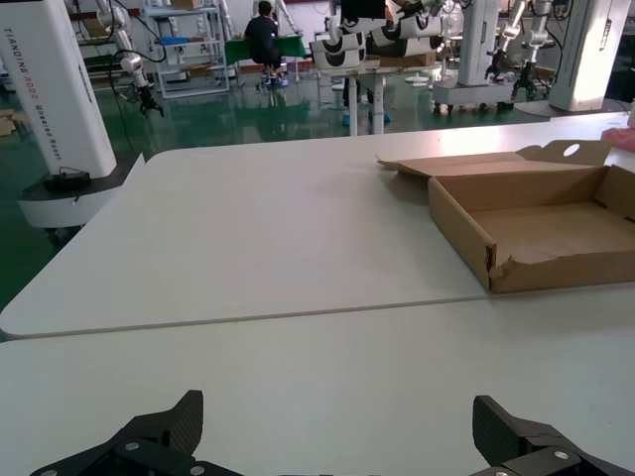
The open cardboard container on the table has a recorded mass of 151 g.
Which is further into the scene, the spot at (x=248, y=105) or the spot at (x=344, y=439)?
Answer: The spot at (x=248, y=105)
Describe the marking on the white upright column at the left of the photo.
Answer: It has dark capital lettering running along its length, including the word "SERVICE".
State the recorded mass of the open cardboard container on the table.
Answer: The recorded mass of the open cardboard container is 151 g.
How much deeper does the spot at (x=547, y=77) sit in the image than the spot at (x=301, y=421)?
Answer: ~3.41 meters
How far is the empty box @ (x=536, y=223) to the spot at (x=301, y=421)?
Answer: ~0.39 meters
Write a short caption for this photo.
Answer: An open cardboard container sits on a white table in a robotics workshop, with robot arms and a seated person in the background.
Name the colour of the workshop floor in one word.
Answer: Green
